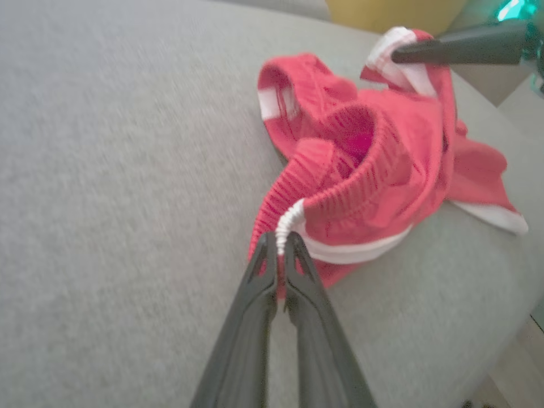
Is point (398,385) in excess of 0.25 m from the lens? Reply YES or NO. -> NO
Is the waistband near (313,192) in excess of 0.27 m from the lens? Reply YES or NO. -> NO
Is point (106,273) in excess of 0.05 m from the lens? Reply YES or NO. -> YES
Is point (89,109) in excess of 0.39 m from the lens? Reply YES or NO. -> NO
Is point (459,290) in excess of 0.11 m from the lens? Reply YES or NO. -> YES
